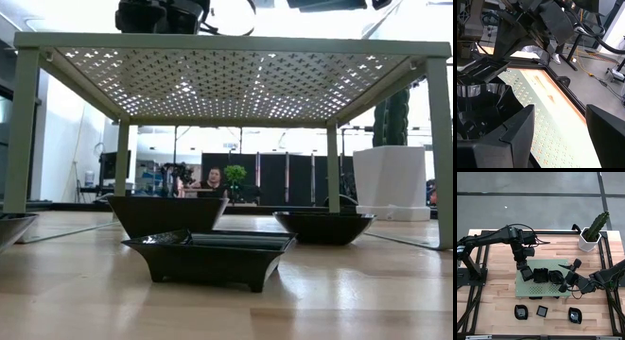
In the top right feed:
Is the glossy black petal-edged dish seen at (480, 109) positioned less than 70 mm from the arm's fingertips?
no

